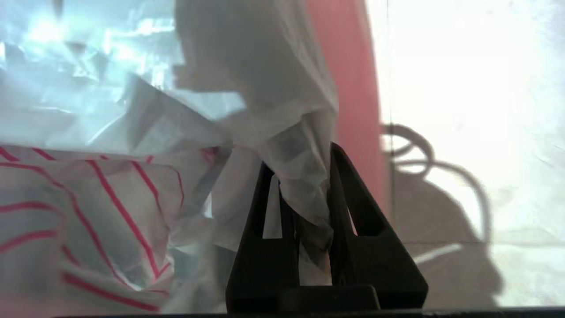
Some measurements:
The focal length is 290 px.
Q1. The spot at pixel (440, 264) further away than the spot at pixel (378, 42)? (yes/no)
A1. yes

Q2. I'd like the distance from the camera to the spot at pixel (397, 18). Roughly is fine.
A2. ~12 inches

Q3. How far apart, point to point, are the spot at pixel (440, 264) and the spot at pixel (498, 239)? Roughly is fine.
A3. ~3 inches

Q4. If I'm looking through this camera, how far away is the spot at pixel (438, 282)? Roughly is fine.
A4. ~15 inches

